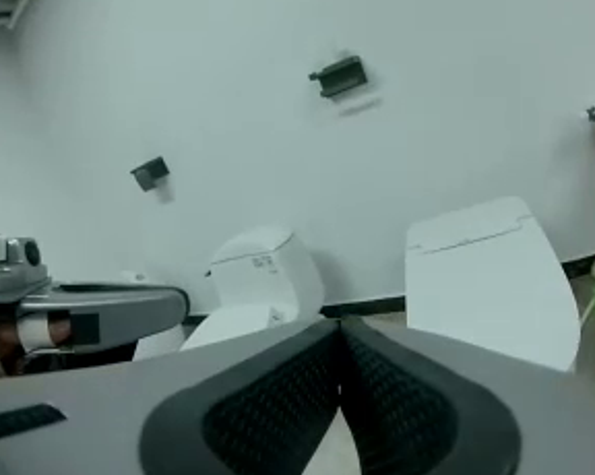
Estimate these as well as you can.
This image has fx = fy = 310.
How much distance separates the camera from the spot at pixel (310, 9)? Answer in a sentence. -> It's roughly 88.4 centimeters from the lens.
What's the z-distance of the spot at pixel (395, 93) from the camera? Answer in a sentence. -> Its depth is about 93.3 centimeters.
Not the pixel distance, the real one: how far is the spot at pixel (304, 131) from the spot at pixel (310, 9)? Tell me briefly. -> Looks like 45.0 centimeters.
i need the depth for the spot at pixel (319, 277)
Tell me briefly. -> 126.6 centimeters.
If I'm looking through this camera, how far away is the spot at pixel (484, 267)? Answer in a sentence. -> I'd estimate 70.3 centimeters.
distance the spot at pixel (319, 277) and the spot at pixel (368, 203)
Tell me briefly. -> ~35.6 centimeters
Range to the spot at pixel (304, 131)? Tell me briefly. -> Around 114.2 centimeters.
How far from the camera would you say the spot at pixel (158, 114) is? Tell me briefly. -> Around 139.9 centimeters.
